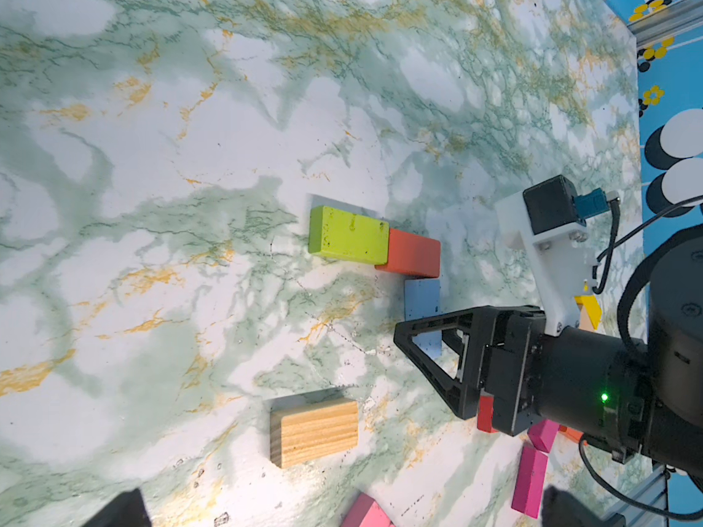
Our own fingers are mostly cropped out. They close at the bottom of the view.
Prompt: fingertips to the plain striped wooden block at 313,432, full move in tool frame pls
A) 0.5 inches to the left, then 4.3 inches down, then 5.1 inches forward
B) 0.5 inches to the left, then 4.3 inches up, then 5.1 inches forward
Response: A) 0.5 inches to the left, then 4.3 inches down, then 5.1 inches forward

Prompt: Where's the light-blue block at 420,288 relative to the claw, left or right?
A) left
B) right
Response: B) right

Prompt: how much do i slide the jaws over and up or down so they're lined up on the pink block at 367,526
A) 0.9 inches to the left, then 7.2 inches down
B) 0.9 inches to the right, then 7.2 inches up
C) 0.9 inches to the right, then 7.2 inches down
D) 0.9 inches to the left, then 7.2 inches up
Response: C) 0.9 inches to the right, then 7.2 inches down

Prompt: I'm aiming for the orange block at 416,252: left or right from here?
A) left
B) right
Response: B) right

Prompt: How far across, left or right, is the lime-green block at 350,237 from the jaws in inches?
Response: 0.4 inches to the right.

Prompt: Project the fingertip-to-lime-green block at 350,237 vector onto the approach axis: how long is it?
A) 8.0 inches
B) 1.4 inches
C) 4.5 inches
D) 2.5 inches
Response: A) 8.0 inches

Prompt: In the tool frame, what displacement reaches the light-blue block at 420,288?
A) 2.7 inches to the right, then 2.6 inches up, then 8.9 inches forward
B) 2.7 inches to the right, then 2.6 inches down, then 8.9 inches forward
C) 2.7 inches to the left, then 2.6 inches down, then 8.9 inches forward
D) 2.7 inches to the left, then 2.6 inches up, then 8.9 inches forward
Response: B) 2.7 inches to the right, then 2.6 inches down, then 8.9 inches forward

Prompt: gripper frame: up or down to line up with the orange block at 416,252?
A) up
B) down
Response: B) down

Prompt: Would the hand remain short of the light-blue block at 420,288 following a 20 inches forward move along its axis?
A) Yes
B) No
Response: B) No

